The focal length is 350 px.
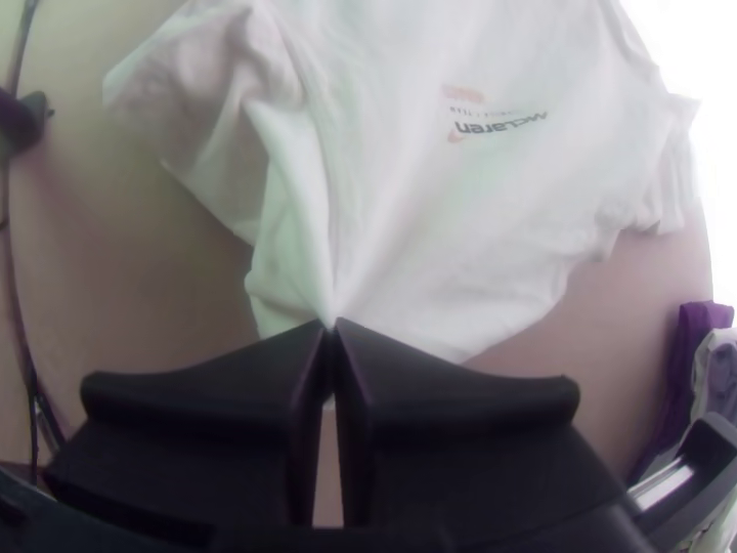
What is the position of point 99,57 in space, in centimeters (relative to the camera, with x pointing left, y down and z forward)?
(19.1, -15.3, 15.9)

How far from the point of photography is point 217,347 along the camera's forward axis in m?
0.184

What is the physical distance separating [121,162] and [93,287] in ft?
0.262

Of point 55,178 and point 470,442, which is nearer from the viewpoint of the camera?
point 470,442

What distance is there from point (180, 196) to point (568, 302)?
281 mm

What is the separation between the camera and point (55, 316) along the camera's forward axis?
0.157 m

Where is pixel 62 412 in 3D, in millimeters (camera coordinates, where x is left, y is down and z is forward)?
(198, 101, 156)

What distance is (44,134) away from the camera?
151 millimetres

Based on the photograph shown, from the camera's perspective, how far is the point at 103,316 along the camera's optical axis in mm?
166

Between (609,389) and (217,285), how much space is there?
33.6 cm

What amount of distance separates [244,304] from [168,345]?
0.053 metres

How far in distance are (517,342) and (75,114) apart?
1.140ft

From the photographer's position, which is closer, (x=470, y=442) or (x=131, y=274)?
(x=470, y=442)

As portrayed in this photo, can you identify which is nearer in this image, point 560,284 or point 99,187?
point 99,187

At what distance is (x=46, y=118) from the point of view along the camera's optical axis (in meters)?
0.150

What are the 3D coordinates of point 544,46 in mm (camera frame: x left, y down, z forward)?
(-150, -179, 214)

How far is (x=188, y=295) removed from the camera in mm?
180

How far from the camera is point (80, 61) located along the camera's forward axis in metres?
0.155

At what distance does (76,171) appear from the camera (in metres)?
0.160

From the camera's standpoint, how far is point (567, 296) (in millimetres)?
243

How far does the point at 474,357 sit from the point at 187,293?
0.176 metres
